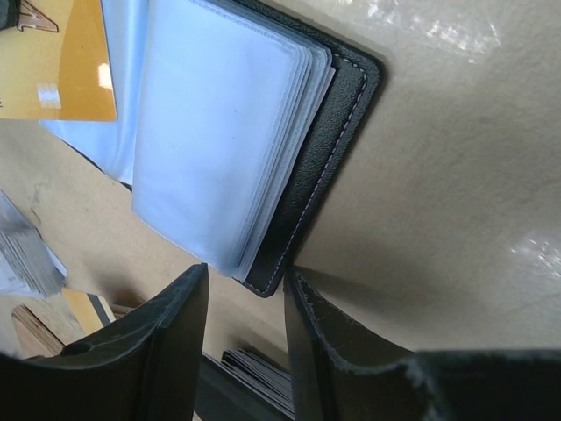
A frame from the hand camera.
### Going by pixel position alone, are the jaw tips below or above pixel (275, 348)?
above

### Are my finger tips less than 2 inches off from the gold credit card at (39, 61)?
no

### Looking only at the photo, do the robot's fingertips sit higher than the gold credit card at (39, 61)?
no

